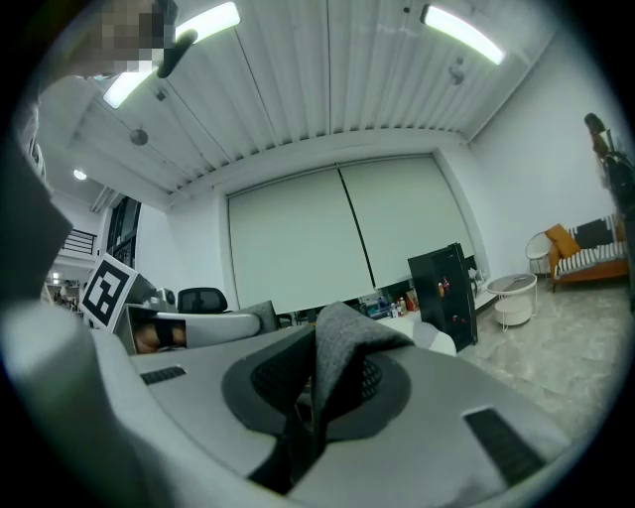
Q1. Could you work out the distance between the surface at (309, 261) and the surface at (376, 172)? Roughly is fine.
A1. 5ft

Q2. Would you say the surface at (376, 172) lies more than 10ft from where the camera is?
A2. no

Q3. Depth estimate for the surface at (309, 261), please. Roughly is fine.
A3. 6ft

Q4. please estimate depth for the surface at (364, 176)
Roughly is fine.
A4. 6ft

